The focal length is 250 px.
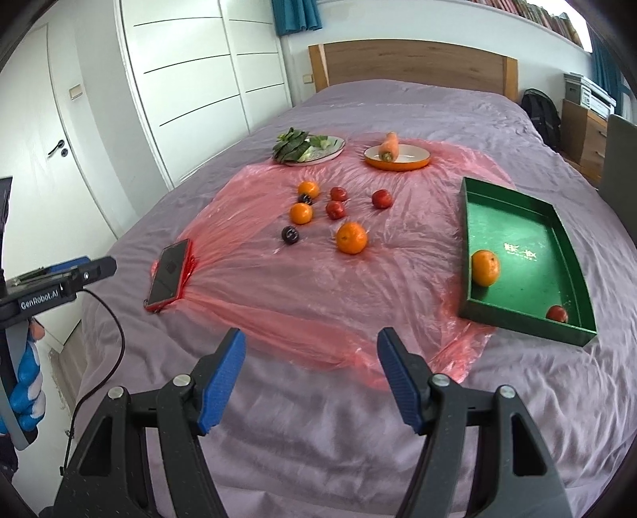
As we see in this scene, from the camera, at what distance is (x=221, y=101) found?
1.095 meters

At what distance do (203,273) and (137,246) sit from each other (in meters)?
0.271

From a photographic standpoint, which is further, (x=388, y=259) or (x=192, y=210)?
(x=192, y=210)

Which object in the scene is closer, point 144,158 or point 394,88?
point 144,158

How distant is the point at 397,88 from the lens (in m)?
1.096

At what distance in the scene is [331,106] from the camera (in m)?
1.126

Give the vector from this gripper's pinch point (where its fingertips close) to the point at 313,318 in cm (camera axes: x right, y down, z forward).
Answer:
(0.1, 2.0, 13.8)

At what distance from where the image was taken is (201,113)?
3.313ft

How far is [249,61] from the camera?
1.162 metres

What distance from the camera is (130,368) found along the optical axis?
0.242 metres

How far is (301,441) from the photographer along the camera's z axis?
17.5cm

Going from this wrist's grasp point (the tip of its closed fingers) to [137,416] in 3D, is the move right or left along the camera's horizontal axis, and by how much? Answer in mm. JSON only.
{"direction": "left", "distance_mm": 61}

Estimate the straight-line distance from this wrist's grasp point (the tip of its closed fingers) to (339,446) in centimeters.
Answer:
12.4

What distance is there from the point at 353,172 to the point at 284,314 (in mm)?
372

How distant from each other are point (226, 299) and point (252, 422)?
6.53 inches

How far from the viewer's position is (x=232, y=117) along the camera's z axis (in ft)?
3.981

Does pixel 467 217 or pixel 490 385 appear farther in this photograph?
pixel 467 217

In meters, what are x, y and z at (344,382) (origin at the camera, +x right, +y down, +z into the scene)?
(0.031, 0.107, 0.210)

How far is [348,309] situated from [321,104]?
134.5 cm

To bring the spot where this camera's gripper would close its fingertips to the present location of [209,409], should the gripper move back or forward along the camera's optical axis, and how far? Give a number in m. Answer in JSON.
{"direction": "back", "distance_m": 0.063}

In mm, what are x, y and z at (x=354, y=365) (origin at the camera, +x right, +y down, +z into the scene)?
(39, 90, 210)

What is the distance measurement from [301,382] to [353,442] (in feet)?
0.256

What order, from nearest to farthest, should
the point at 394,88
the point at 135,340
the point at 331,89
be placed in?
the point at 135,340 < the point at 394,88 < the point at 331,89

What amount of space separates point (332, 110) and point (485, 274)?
3.606 ft

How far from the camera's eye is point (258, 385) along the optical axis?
222 millimetres

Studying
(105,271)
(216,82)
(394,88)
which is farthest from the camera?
(394,88)

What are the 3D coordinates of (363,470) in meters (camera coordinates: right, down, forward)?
(0.044, 0.170, 0.150)
